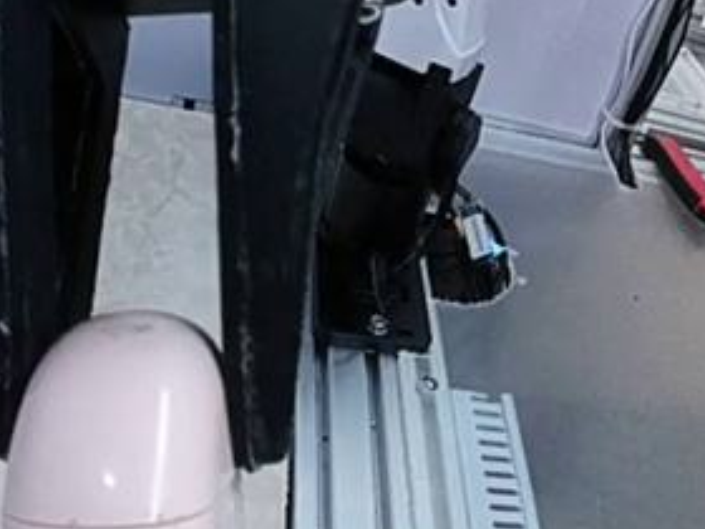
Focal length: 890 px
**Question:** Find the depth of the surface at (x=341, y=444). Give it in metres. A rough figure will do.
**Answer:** 0.45 metres.

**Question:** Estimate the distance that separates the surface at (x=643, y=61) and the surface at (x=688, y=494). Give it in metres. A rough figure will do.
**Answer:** 0.40 metres.

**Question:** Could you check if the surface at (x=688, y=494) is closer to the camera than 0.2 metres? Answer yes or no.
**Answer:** No.

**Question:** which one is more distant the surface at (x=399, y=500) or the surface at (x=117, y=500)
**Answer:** The surface at (x=399, y=500).

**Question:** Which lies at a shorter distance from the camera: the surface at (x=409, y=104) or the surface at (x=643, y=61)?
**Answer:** The surface at (x=409, y=104).

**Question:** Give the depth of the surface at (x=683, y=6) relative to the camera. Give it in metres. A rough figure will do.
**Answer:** 0.70 metres.

